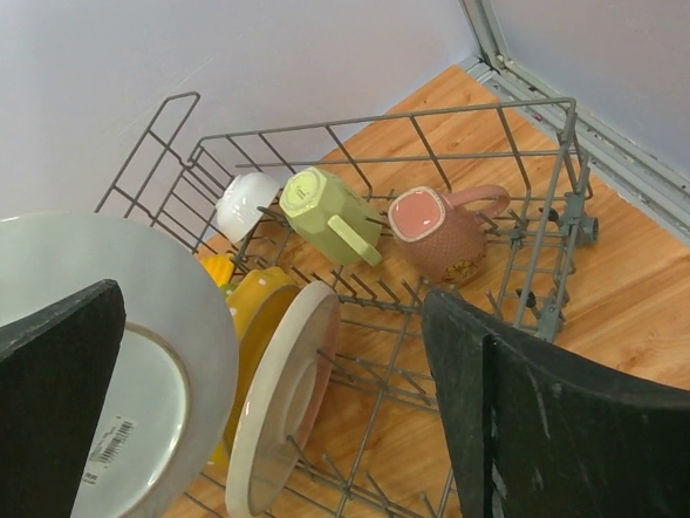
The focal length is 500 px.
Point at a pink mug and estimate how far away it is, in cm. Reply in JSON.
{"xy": [438, 231], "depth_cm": 44.1}
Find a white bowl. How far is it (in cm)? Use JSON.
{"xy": [252, 190], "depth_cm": 67.8}
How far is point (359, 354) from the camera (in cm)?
57.5
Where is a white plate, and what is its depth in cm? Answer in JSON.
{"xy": [0, 268], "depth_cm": 21.8}
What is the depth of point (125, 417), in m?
0.252
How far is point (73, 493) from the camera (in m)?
0.118
